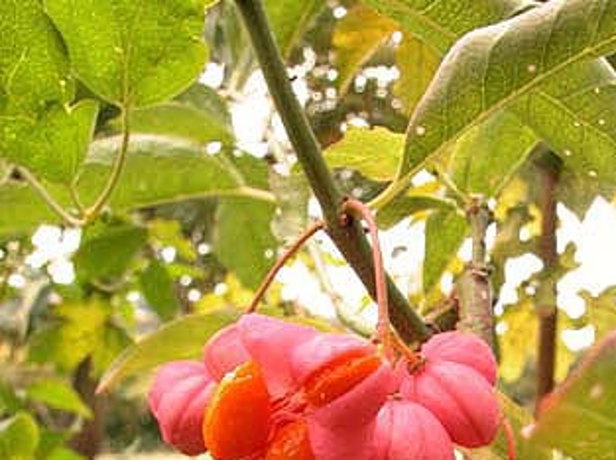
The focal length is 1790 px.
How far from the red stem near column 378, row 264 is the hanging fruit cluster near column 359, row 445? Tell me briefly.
Straight line: 2.3 cm.
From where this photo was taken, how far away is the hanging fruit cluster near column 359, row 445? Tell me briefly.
18.9 cm from the camera.
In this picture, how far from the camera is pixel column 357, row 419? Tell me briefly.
Close to 18.8 cm.
